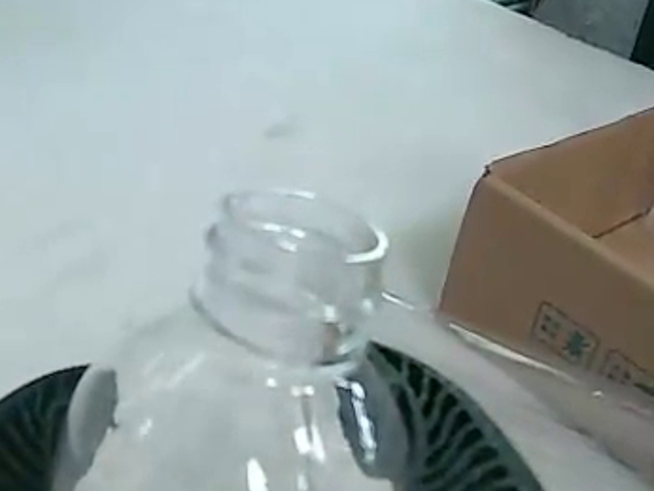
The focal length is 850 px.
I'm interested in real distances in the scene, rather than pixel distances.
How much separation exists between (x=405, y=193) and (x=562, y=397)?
0.140 m

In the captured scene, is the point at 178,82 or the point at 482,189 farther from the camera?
the point at 178,82

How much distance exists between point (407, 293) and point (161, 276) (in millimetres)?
87

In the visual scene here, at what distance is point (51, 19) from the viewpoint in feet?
1.473

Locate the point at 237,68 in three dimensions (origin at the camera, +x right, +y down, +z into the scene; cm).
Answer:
(-4.6, -9.1, 43.6)

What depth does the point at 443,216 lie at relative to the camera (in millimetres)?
356

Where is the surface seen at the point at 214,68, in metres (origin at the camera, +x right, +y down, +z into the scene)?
(-0.058, -0.091, 0.433)

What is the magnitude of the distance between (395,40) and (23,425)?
1.354 feet

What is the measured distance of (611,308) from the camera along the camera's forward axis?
24.2cm

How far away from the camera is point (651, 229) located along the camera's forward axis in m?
0.366

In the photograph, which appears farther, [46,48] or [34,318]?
[46,48]

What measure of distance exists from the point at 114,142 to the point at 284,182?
7.8 centimetres

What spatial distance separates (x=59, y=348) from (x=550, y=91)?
30.3cm

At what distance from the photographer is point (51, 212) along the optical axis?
0.319 metres

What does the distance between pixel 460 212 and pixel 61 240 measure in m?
0.162

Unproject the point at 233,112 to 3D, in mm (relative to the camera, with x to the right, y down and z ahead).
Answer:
(-44, -63, 401)

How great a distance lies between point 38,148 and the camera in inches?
13.88

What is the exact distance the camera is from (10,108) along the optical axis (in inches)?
14.69

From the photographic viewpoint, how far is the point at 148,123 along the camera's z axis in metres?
0.383

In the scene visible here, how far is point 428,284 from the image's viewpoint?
0.312 meters

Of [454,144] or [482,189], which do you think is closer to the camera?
[482,189]
